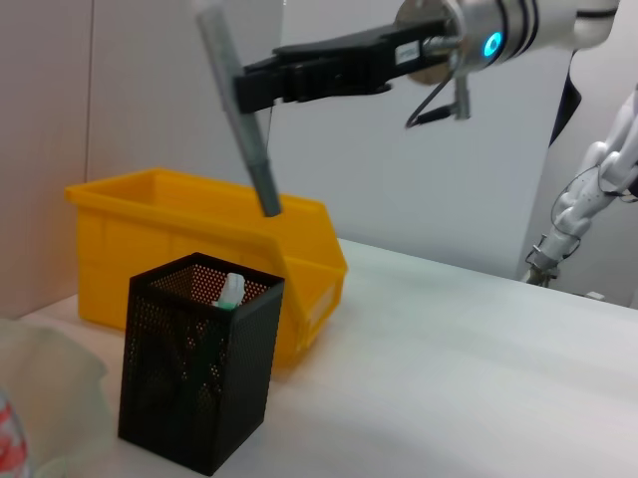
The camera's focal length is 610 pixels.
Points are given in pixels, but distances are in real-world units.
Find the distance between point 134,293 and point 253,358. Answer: Roughly 8 cm.
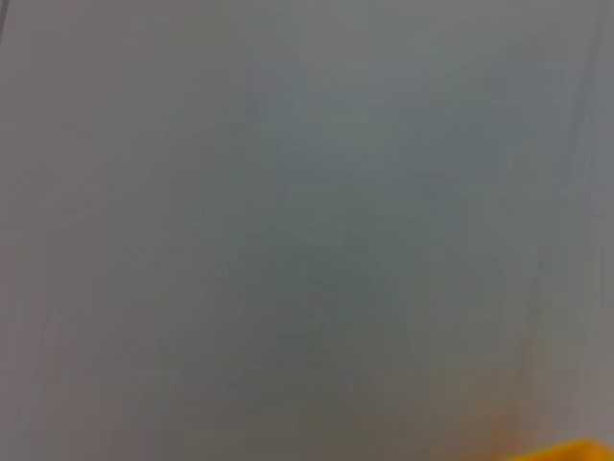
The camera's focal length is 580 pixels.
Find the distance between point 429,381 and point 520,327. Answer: Roughly 10 cm.
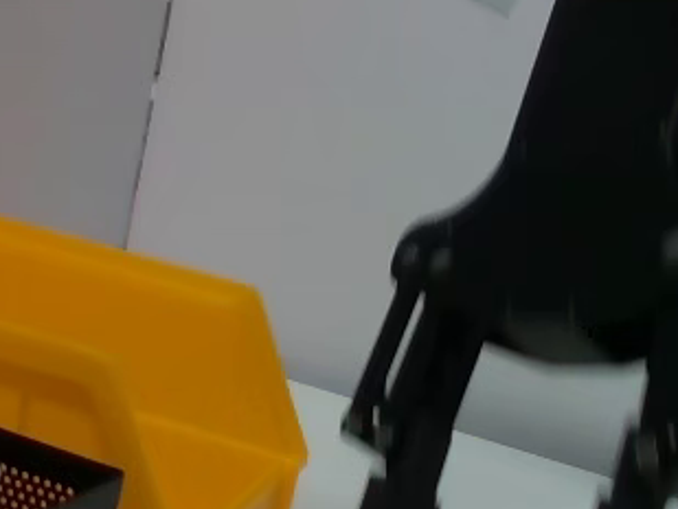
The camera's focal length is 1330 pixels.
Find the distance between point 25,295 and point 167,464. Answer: Roughly 9 cm.
